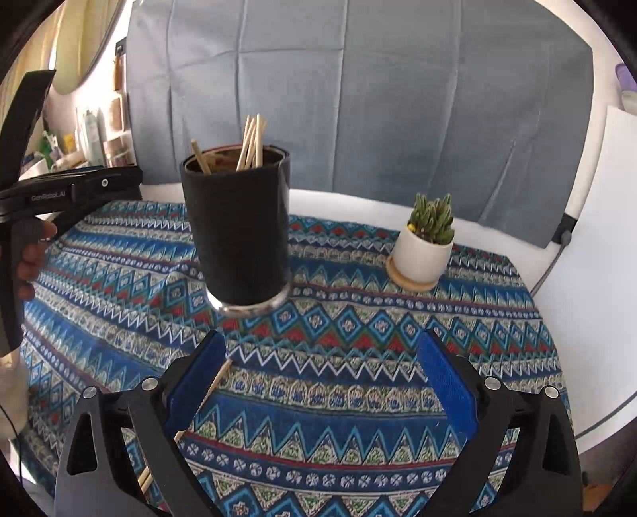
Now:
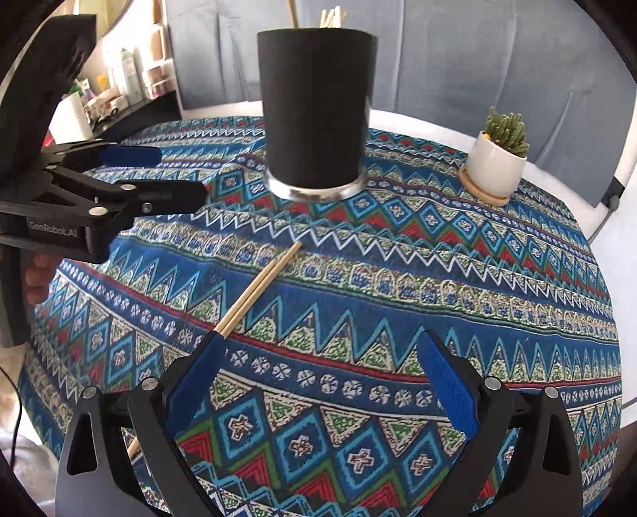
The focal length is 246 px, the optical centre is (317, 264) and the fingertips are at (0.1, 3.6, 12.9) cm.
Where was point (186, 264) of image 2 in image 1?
[146, 373]
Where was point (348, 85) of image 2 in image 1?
[262, 214]
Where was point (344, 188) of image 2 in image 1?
[270, 301]
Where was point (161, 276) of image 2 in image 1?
[129, 382]
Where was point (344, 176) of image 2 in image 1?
[268, 292]
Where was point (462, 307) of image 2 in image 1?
[367, 407]
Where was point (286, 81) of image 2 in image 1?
[209, 218]
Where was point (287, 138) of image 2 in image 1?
[216, 263]
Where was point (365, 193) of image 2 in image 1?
[289, 304]
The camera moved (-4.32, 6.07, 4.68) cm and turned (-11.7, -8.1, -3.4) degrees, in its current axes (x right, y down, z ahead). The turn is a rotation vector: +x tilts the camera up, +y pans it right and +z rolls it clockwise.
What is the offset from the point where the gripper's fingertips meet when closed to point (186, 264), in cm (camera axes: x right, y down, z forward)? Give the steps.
In image 1: (146, 373)
Lens distortion: too large to triangulate
Estimated depth ≈ 18.6 cm
Right of the camera ≈ -11.1 cm
Down from the camera ≈ 0.0 cm
Offset = (right, down, depth) − fingertips = (-11.1, 0.0, 18.6) − (0.1, 3.6, 12.9) = (-11.2, -3.6, 5.7) cm
Is that point where the fingertips would close? no
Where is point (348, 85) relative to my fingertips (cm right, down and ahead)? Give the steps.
In image 1: (262, 214)
Lens distortion: too large to triangulate
Estimated depth ≈ 15.3 cm
Right of the camera ≈ 2.4 cm
Down from the camera ≈ -14.0 cm
Offset = (right, down, depth) − fingertips = (2.4, -14.0, 15.3) − (0.1, 3.6, 12.9) = (2.3, -17.6, 2.4) cm
Is that point where the fingertips would close? no
